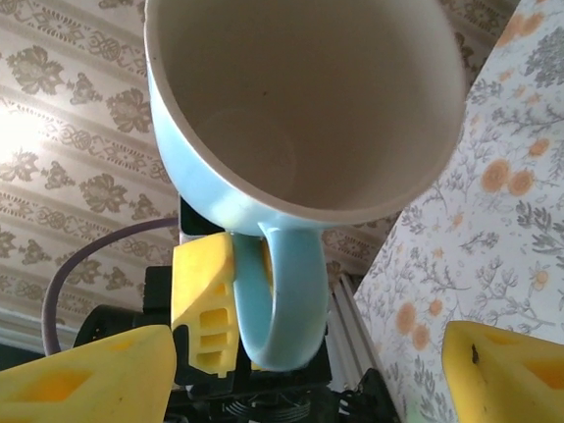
- How far does the TCP still need to travel forward to reach the level of the white mug at (306, 78) in centimeters?
= 8.2
- I'm the arm. In my wrist camera, how far is the white mug at (306, 78) above or below where I'm pointing in centimeters? Count down as positive.
= -5.0
